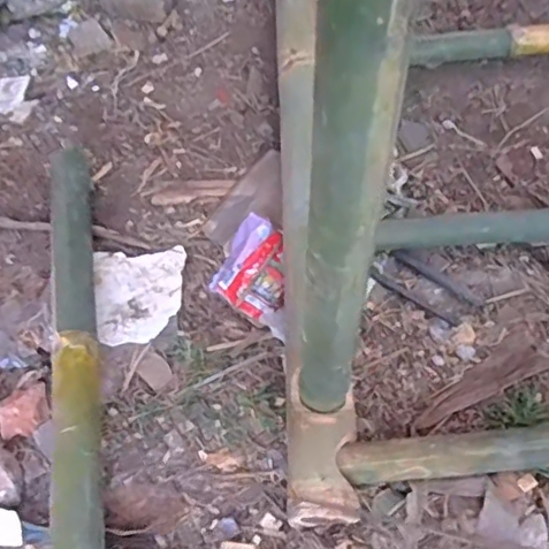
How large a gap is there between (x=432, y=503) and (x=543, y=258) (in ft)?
1.004

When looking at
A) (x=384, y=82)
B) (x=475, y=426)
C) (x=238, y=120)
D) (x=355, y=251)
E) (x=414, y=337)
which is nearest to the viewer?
(x=384, y=82)

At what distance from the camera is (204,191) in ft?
2.456

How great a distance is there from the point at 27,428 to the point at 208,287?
0.224 m

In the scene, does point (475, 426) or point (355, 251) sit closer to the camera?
point (355, 251)

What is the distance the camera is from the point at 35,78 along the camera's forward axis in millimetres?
864

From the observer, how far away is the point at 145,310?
0.661 meters

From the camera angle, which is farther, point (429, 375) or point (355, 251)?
point (429, 375)

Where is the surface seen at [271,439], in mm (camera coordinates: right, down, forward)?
(-3, 155, 597)

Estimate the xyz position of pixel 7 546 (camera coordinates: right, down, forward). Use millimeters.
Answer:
(-232, 236, 550)

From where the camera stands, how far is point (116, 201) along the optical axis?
2.444 feet

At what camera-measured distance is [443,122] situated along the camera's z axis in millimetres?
803

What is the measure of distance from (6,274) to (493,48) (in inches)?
25.15

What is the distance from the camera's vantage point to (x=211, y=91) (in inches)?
32.68

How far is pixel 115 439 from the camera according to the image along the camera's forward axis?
60.5 cm

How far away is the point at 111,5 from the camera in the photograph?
35.77 inches

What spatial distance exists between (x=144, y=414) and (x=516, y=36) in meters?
0.625

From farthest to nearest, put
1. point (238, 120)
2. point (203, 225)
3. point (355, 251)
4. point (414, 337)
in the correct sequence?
1. point (238, 120)
2. point (203, 225)
3. point (414, 337)
4. point (355, 251)

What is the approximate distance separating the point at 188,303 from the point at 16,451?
218 mm

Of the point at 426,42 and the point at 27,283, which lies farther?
the point at 426,42

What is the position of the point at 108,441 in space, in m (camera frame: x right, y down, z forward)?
(-0.157, 0.158, 0.603)

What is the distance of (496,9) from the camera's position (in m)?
0.888

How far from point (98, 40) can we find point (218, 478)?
0.624 meters
